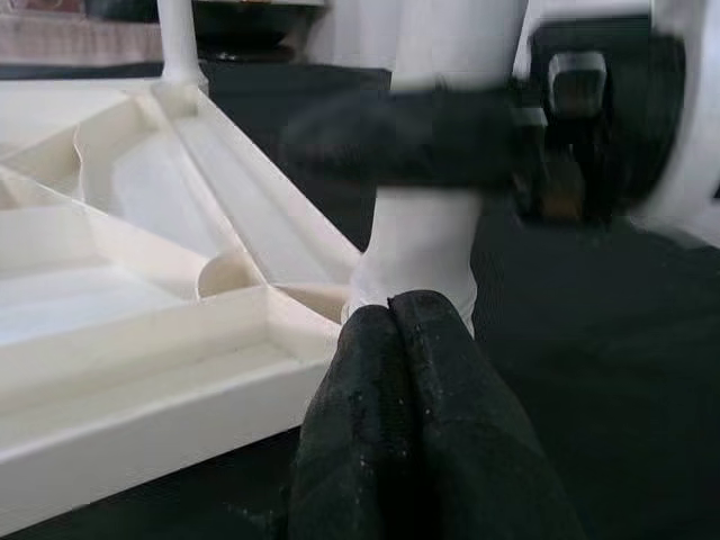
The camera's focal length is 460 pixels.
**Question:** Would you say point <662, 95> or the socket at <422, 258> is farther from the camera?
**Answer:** socket at <422, 258>

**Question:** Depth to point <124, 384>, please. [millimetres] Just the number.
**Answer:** 180

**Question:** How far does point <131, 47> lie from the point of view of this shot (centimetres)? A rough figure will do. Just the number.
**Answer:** 111

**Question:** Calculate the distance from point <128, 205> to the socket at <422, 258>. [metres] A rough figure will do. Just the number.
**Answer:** 0.21

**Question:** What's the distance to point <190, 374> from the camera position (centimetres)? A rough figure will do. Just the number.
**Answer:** 19

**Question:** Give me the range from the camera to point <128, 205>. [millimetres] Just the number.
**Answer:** 286

